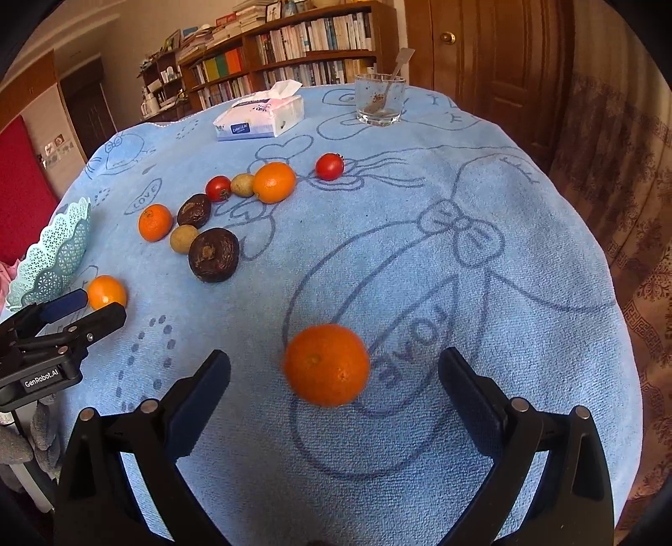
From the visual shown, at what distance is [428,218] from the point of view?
191mm

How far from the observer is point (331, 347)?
107mm

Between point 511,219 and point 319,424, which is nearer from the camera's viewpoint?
point 319,424

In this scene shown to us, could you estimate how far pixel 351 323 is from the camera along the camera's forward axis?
14.6 centimetres

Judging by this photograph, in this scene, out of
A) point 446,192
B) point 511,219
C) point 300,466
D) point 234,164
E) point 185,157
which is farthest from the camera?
point 185,157

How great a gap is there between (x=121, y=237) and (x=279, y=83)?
1.069ft

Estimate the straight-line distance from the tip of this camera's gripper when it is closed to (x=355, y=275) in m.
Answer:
0.054

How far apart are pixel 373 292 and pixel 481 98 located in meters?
1.314

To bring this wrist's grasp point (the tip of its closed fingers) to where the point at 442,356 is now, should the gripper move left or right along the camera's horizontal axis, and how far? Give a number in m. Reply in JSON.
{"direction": "right", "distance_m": 0.047}

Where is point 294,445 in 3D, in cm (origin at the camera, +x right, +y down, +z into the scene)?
(-1.9, 8.1, 10.4)

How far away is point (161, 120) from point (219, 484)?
2.417 meters

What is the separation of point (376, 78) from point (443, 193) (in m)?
0.261

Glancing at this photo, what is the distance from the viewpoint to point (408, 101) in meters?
0.374

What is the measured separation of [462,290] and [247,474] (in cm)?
15.7

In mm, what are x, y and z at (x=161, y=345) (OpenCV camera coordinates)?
(-119, 47, 145)

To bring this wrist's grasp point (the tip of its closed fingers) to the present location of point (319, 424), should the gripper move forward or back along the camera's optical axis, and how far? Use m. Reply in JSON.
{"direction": "back", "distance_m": 0.018}

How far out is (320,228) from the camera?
0.650ft

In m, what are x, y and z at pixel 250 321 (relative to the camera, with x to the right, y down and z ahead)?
(-0.052, 0.028, 0.154)

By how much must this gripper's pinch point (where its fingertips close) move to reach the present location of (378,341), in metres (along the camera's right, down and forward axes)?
(0.023, -0.001, 0.007)

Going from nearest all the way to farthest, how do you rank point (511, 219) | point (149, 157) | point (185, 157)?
point (511, 219), point (185, 157), point (149, 157)

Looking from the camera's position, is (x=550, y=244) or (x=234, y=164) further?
(x=234, y=164)

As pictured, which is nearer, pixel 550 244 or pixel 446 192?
pixel 550 244

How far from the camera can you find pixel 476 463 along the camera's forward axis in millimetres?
83

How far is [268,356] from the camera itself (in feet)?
0.454

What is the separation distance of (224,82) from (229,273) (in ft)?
6.358

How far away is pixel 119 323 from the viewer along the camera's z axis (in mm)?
136

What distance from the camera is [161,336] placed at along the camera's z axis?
150 millimetres
